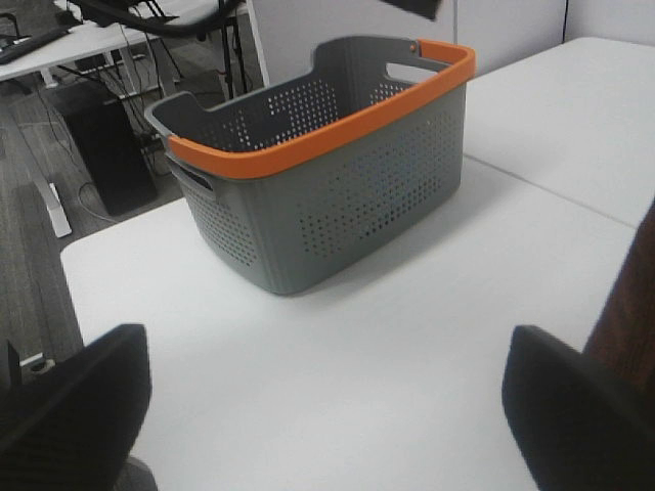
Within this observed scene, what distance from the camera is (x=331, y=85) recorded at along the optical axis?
2.168 feet

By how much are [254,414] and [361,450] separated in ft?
0.313

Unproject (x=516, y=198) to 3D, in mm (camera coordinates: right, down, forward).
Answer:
(202, -31, 550)

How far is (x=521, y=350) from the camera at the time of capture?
11.2 centimetres

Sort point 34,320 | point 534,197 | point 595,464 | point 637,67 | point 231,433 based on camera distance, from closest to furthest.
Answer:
point 595,464 < point 231,433 < point 534,197 < point 637,67 < point 34,320

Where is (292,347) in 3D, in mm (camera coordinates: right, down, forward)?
(-31, 106, 454)

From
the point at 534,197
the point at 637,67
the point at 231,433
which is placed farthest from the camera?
the point at 637,67

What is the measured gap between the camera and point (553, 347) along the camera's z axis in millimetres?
104

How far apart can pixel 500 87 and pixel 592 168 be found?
0.246 m

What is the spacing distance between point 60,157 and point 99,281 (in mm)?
2348

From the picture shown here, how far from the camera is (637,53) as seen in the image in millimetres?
820

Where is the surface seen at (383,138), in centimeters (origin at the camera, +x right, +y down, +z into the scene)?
(5.1, -8.1, 46.5)

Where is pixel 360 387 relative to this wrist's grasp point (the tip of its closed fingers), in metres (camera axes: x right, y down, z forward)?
(0.026, 0.096, 0.288)

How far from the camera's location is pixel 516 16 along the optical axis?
0.932 metres

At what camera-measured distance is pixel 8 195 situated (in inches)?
91.75

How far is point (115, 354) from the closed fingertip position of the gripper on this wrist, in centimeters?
4.6

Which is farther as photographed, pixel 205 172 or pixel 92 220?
pixel 92 220

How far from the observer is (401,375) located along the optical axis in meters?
0.407

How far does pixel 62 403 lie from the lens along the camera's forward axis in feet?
0.275

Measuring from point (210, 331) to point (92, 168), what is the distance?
69.17 inches

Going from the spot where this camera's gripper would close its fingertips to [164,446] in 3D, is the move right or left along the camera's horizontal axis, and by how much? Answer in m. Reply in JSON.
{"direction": "left", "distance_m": 0.127}

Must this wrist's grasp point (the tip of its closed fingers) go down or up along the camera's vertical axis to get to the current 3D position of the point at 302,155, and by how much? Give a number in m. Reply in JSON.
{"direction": "up", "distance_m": 0.089}

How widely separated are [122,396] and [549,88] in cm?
78.9

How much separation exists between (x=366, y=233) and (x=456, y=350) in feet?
0.491

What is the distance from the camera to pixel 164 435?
412 mm

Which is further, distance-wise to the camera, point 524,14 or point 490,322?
point 524,14
